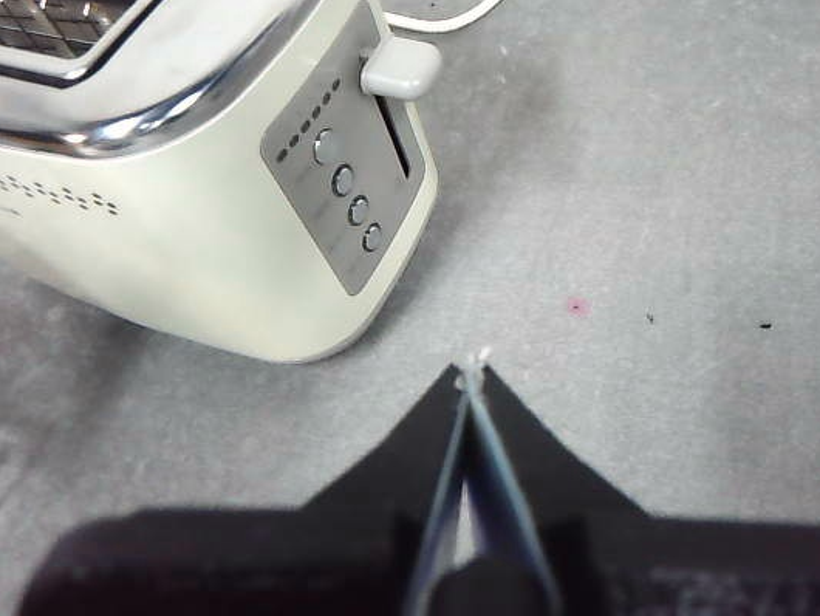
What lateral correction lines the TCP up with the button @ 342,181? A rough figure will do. left: 0.06 meters
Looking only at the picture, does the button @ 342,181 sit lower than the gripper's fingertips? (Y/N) N
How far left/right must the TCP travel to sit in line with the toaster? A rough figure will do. left: 0.09 meters
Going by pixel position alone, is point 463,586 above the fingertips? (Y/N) N
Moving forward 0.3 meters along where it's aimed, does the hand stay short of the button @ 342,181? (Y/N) N
